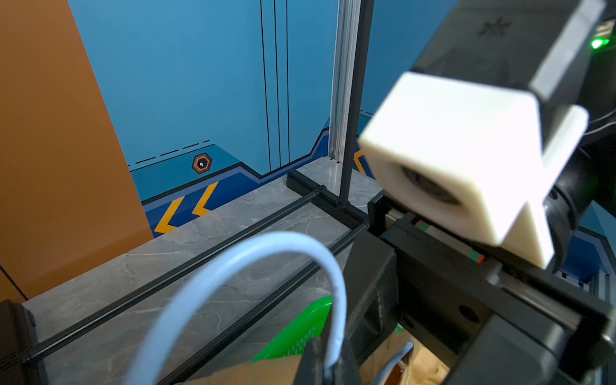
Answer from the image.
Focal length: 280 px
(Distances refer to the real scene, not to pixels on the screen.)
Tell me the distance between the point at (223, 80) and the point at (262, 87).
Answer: ~4.0 inches
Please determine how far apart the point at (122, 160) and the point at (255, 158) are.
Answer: ~11.7 inches
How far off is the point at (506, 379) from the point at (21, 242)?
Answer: ~25.1 inches
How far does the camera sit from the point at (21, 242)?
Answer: ~18.4 inches
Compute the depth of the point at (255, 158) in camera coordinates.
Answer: ~29.5 inches
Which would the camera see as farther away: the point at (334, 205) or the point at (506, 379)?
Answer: the point at (334, 205)
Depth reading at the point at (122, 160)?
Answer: ~20.6 inches
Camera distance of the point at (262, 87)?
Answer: ~26.7 inches
